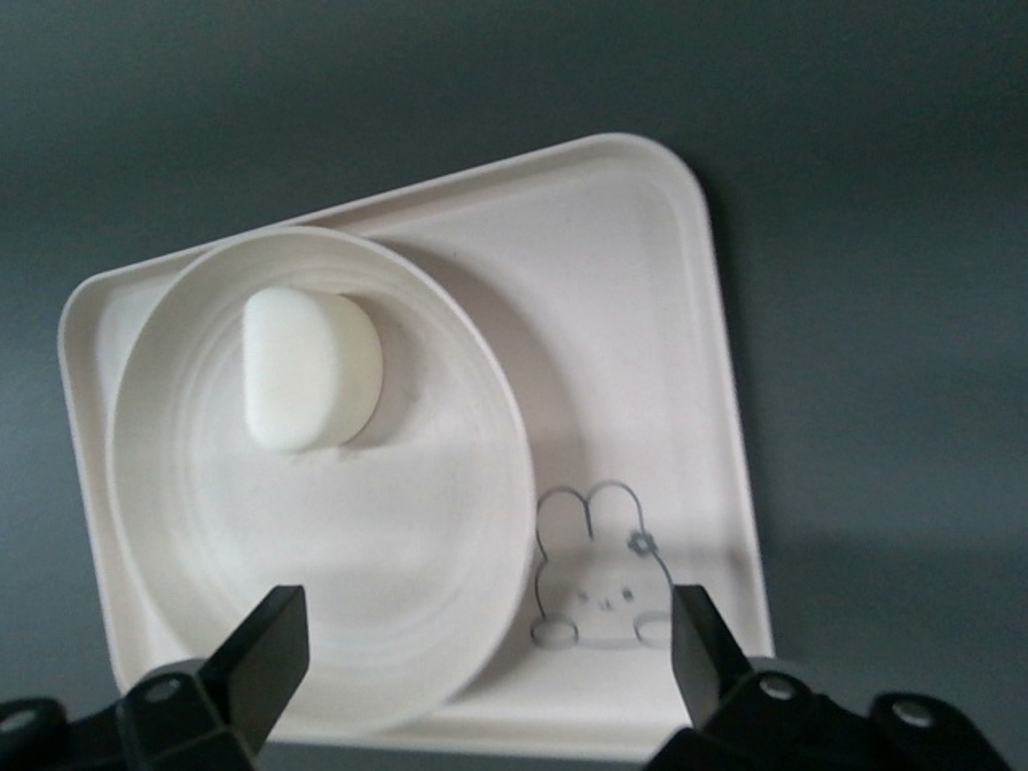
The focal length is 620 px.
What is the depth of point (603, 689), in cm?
22.8
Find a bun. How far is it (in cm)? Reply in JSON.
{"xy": [310, 368], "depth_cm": 21.5}
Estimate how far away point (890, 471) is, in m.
0.199
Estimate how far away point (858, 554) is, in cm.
20.3
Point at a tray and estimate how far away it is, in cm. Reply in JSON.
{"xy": [644, 322], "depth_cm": 21.6}
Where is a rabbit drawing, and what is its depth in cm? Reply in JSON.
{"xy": [598, 571], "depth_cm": 22.6}
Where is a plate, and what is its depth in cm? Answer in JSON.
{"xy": [323, 530], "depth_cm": 26.2}
